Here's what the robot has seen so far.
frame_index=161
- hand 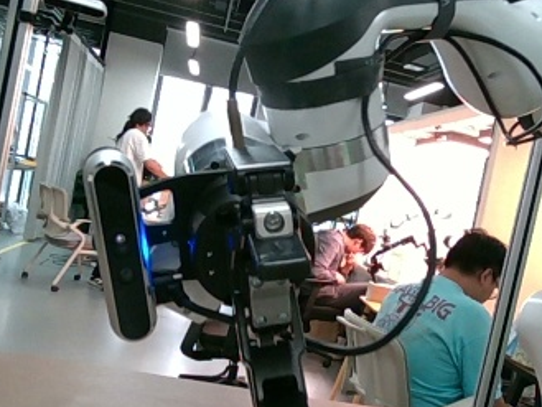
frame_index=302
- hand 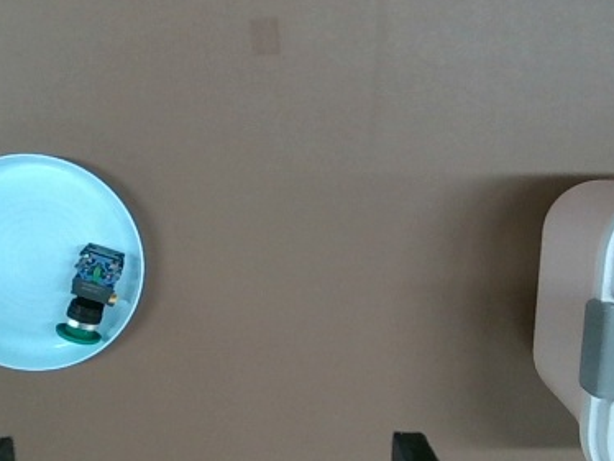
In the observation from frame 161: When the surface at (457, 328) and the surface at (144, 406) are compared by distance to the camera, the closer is the surface at (144, 406).
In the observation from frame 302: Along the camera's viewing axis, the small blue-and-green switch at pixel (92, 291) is 505 millimeters out.
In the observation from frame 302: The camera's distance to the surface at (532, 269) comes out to 583 millimeters.
